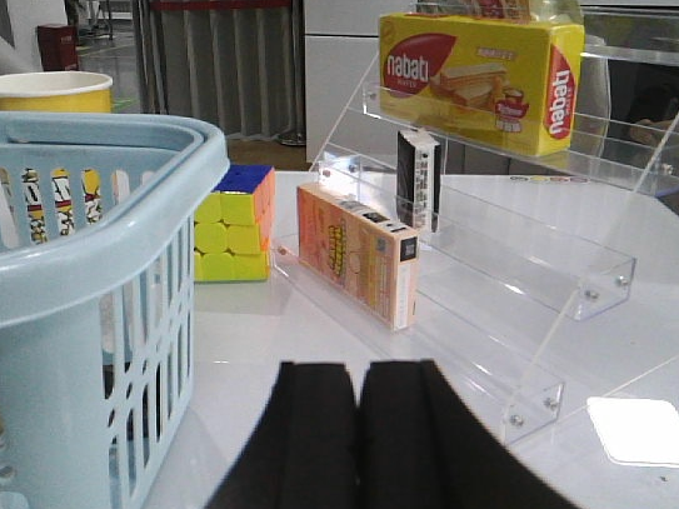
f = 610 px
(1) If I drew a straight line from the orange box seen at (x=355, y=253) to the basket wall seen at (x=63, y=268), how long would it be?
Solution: 0.340 metres.
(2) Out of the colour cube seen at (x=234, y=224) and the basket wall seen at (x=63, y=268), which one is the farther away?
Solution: The colour cube.
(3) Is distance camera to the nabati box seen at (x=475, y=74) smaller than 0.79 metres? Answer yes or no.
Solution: Yes.
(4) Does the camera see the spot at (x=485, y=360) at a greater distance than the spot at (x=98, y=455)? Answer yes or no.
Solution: Yes.
